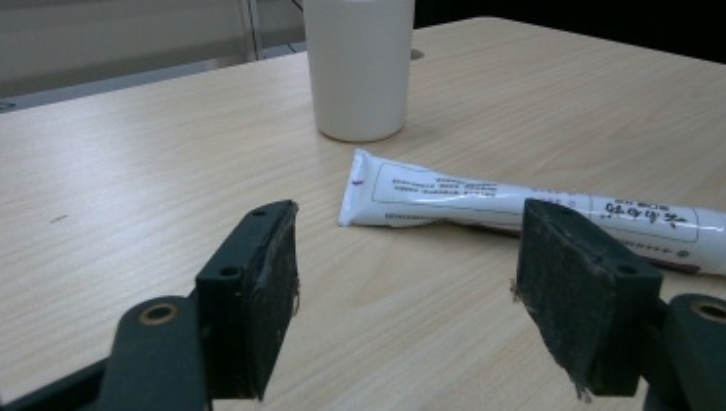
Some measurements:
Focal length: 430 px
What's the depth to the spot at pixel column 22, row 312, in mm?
183 mm
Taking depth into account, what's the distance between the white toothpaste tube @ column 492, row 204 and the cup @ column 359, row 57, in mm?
130 mm
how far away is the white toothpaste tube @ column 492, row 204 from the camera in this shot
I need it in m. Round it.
0.20 m
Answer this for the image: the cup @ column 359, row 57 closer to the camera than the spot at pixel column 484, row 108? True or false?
true
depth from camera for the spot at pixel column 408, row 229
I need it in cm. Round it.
22 cm
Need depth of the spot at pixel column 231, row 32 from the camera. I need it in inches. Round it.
60 in
